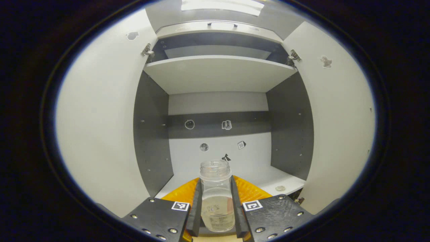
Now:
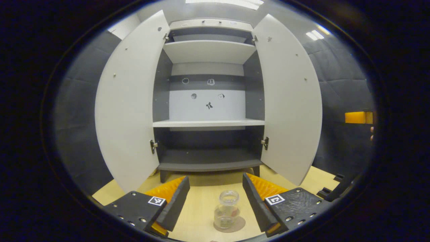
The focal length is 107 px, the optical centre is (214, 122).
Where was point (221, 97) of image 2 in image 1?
[241, 145]
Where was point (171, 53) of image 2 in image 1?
[163, 78]
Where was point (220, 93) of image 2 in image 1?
[239, 140]
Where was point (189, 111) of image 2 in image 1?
[199, 167]
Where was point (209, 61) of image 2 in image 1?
[221, 91]
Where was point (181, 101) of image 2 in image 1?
[187, 154]
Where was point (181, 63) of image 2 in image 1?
[181, 95]
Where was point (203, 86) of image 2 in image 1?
[215, 132]
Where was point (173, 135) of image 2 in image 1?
hidden
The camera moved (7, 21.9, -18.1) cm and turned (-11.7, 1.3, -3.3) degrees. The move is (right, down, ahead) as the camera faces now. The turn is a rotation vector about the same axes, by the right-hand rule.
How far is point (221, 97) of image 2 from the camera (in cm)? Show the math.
Match in image 1: (241, 145)
Lens distortion: too large to triangulate
Depth by eye ≈ 68.8 cm
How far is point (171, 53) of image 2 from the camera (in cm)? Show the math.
Match in image 1: (163, 78)
Lens distortion: too large to triangulate
Depth by eye ≈ 48.4 cm
